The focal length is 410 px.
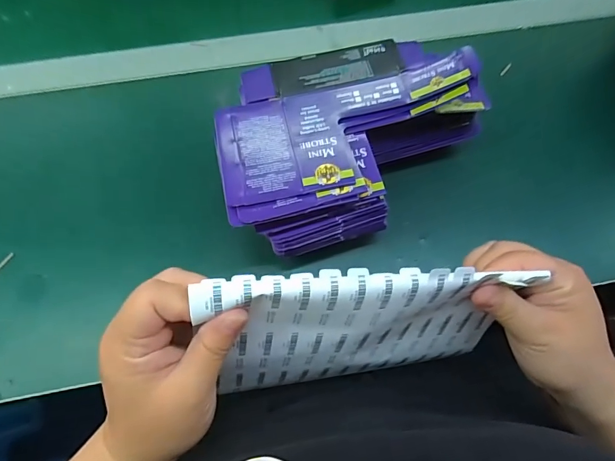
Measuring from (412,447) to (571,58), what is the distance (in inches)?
21.70

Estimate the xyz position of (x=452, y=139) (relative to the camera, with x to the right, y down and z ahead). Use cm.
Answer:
(14.1, -8.8, 40.2)

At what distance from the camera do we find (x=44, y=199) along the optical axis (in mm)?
398

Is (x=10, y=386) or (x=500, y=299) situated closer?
(x=500, y=299)

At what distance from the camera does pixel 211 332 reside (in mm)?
222

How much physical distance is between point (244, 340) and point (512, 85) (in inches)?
21.50

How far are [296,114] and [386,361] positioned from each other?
0.206m

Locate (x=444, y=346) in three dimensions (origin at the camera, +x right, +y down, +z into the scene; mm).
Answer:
(104, 88, 314)

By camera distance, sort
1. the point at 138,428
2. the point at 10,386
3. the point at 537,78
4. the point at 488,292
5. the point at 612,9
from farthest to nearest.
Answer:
1. the point at 537,78
2. the point at 612,9
3. the point at 10,386
4. the point at 488,292
5. the point at 138,428

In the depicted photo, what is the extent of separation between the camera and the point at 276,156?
316mm

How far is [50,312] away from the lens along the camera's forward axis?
0.365 metres

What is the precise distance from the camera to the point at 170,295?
0.218 metres

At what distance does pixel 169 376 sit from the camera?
222mm

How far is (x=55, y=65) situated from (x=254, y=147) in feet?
0.922

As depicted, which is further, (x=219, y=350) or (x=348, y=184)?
(x=348, y=184)

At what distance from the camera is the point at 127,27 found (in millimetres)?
779

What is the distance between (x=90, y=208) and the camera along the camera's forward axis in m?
0.403

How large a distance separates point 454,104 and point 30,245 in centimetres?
39.8

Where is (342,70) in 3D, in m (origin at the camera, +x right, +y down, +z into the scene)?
(0.030, -0.137, 0.353)

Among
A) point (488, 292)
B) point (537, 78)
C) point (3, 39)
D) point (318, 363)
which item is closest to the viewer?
point (488, 292)

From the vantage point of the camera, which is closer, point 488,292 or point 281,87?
point 488,292

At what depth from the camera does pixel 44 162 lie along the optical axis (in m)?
0.412

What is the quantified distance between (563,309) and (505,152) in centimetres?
40.7
